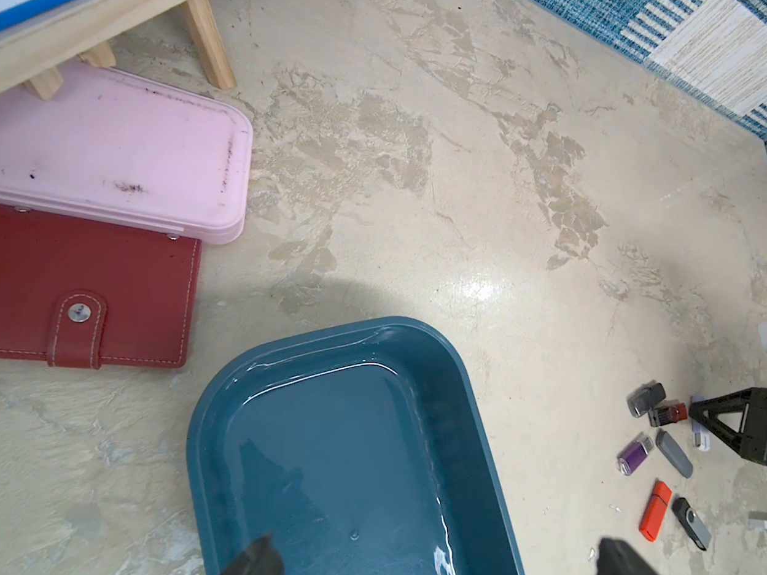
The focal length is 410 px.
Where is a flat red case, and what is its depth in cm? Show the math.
Position in the image: (71, 288)
Endpoints: (62, 366), (86, 219)
Size in pixels = √((86 - 62)² + (366 - 219)²) = 149 px
True size ≈ 7.9 cm
Depth = focal length × true size / size in pixels = 410 × 7.9 / 149 = 21.7 cm
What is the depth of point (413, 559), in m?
0.29
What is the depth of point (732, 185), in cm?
66.4
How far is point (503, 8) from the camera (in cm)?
48.8
